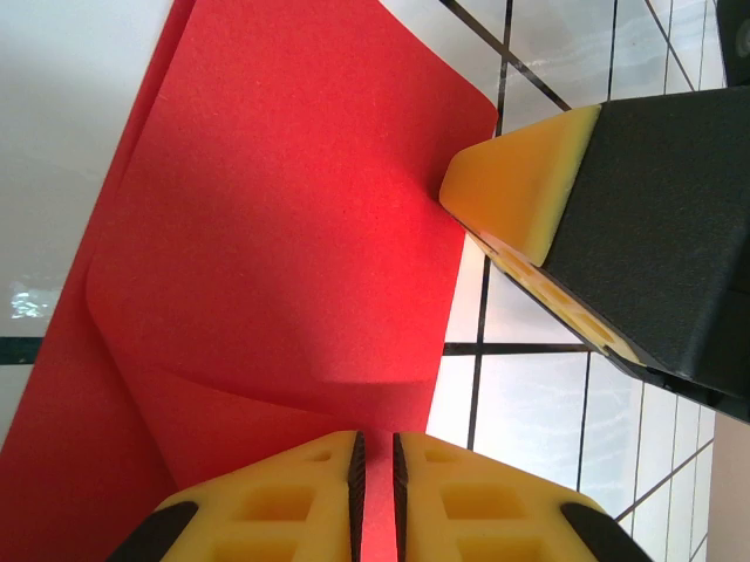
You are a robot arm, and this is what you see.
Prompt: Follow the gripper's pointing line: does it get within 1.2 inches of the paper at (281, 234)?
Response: no

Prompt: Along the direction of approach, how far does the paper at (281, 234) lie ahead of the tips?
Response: Estimated 2.1 centimeters.

